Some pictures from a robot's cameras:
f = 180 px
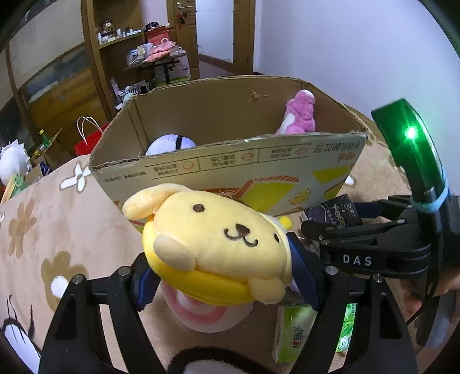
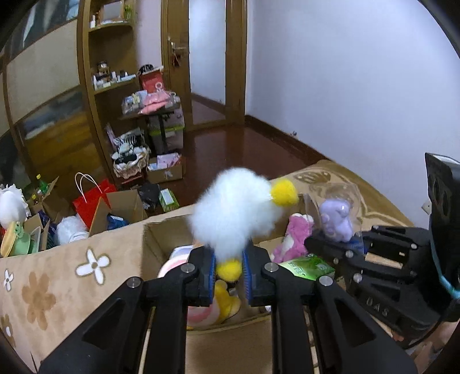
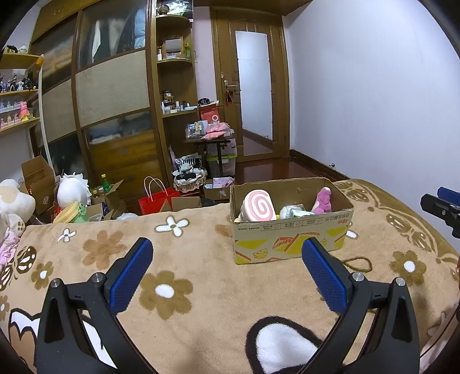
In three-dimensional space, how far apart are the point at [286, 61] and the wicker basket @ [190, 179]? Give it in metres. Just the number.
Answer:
1.871
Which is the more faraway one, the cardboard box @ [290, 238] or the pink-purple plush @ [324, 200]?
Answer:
pink-purple plush
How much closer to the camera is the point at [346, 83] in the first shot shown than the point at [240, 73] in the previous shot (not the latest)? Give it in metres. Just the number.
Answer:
0.782
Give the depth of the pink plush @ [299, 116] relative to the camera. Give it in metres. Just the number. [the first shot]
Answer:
0.191
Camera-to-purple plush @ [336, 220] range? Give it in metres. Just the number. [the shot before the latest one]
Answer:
0.129
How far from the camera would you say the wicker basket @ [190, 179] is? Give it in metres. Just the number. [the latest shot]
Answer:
1.323
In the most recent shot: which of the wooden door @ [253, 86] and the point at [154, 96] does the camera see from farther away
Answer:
wooden door @ [253, 86]
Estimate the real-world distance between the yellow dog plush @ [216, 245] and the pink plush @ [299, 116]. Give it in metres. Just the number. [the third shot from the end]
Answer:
0.184
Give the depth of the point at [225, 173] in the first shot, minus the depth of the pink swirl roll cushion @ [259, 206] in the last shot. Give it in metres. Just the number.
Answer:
-0.186
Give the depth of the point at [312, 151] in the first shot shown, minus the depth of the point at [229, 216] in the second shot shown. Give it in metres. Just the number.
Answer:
0.048
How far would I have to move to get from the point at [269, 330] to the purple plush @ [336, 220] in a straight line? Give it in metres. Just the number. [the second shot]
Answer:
0.196
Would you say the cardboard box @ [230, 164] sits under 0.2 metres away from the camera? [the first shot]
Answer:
Yes.
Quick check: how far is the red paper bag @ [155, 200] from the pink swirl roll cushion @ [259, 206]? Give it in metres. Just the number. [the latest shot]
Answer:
0.732
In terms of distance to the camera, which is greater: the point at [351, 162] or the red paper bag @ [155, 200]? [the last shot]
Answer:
point at [351, 162]
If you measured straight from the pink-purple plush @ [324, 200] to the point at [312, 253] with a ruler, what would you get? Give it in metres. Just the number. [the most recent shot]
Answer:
0.318
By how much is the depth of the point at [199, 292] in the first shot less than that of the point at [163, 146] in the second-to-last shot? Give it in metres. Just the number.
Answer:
1.135
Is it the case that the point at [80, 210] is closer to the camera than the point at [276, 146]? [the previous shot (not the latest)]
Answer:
Yes.
